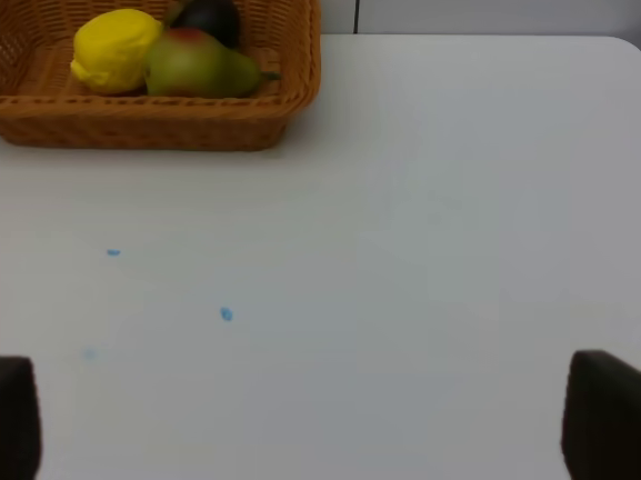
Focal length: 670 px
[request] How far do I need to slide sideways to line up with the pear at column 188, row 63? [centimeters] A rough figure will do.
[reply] 8 cm left.
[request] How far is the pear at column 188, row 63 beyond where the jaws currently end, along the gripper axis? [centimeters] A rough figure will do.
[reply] 42 cm.
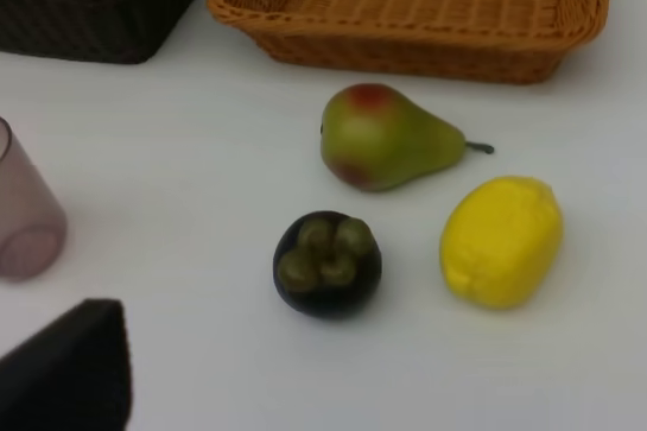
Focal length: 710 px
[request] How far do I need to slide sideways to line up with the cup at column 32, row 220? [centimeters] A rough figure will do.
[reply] 22 cm left.
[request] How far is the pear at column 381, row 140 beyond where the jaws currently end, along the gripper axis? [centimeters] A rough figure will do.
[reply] 32 cm.
